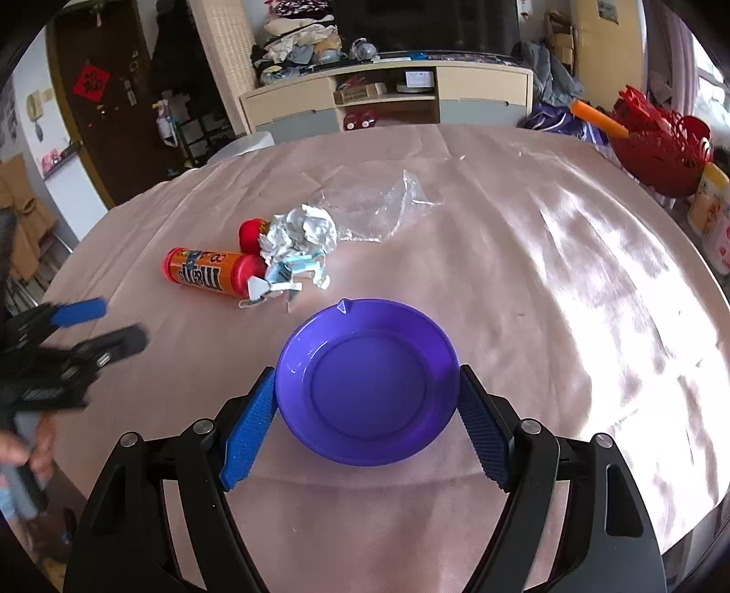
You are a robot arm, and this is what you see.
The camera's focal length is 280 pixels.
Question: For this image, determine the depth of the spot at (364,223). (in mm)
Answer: About 211mm.

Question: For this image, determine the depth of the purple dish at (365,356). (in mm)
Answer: About 129mm.

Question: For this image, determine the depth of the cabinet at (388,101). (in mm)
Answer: About 1157mm.

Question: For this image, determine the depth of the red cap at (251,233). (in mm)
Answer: About 174mm.

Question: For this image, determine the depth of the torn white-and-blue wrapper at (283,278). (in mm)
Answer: About 157mm.

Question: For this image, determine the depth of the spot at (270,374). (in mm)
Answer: About 112mm.

